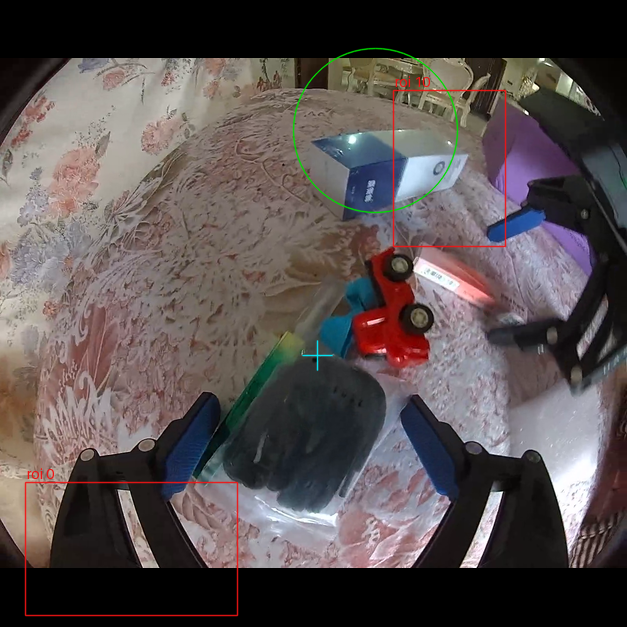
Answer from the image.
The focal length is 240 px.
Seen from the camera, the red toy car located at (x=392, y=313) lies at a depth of 99 millimetres.
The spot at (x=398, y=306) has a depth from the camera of 98 millimetres.
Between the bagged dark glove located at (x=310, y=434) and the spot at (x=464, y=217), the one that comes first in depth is the bagged dark glove located at (x=310, y=434).
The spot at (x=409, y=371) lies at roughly 121 millimetres from the camera.
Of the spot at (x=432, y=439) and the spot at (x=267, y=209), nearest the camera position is the spot at (x=432, y=439).
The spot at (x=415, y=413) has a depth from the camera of 92 millimetres.
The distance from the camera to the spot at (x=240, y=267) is 143 millimetres.
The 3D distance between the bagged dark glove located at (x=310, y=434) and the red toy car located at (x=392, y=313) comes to 60 millimetres.
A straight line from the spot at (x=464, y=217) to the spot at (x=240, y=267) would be 190 millimetres long.
